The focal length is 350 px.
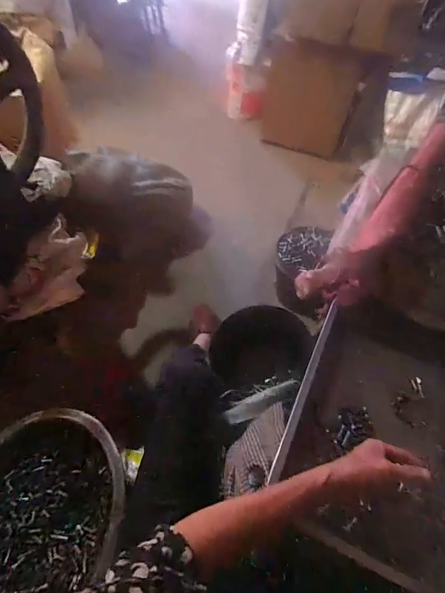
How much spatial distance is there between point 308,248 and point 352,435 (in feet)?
2.003

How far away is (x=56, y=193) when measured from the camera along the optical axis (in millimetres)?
909

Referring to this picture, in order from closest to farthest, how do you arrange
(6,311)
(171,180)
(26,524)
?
(26,524), (6,311), (171,180)

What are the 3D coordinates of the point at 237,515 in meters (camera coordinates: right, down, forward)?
(0.017, 0.245, 0.393)

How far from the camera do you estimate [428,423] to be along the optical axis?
1.828 feet

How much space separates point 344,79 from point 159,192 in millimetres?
912

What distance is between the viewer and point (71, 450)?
2.740 ft

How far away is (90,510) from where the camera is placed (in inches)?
30.44

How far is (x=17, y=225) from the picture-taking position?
2.815ft

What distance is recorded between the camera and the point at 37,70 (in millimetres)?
1008

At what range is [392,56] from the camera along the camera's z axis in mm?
1286

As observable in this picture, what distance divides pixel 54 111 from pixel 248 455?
3.803 feet

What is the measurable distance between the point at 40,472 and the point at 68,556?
18.5 cm

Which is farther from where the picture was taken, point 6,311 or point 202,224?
point 202,224

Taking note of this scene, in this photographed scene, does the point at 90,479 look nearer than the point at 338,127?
Yes

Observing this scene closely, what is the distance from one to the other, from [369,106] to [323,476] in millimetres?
1490

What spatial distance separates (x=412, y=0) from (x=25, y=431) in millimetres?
1794

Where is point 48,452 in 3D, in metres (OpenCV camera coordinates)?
(-0.406, 0.365, 0.830)

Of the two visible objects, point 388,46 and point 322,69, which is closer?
point 388,46

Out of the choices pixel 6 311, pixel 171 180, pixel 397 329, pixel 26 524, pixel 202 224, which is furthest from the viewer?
pixel 202 224

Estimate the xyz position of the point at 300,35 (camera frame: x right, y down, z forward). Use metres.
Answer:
(0.330, -1.096, 1.434)

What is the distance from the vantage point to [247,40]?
160.2cm

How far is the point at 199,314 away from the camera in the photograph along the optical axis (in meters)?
1.107
